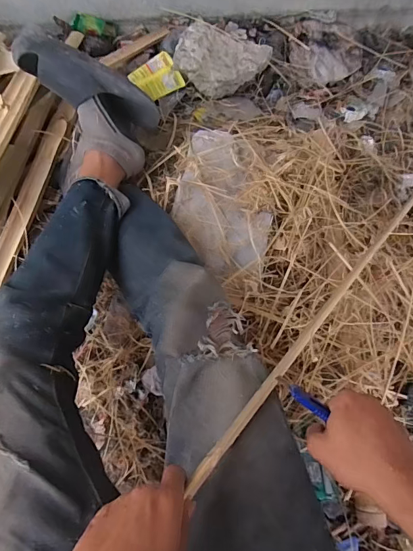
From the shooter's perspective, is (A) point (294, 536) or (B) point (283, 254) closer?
(A) point (294, 536)

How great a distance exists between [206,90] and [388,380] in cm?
79.9

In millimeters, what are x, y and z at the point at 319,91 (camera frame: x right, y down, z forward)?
(296, -482, 1011)

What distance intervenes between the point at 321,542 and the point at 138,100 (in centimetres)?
76.2

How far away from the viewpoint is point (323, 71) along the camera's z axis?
1.010 meters

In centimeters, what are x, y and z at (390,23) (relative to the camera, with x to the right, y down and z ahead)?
(53.2, -72.7, 111.0)

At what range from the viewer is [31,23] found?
0.998 m

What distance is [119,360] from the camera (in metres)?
0.686

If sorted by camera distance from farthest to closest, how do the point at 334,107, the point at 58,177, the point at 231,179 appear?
the point at 334,107
the point at 58,177
the point at 231,179

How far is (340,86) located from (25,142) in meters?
0.805

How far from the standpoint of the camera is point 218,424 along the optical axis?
443 mm

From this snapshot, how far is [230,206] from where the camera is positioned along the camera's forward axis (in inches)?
29.68

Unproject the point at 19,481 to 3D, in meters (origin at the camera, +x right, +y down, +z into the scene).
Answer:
(-0.195, 0.215, 0.402)

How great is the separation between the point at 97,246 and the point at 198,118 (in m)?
0.531

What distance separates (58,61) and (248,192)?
0.412 metres

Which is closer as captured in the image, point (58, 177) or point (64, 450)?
point (64, 450)

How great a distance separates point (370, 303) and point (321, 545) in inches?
15.94

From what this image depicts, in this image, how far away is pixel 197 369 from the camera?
46.7 cm

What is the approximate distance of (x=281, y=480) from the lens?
0.416m

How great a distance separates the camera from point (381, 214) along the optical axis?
83.4 centimetres

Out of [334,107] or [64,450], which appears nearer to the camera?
[64,450]

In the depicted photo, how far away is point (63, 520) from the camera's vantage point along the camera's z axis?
403 millimetres

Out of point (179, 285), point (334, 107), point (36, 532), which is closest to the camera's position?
point (36, 532)
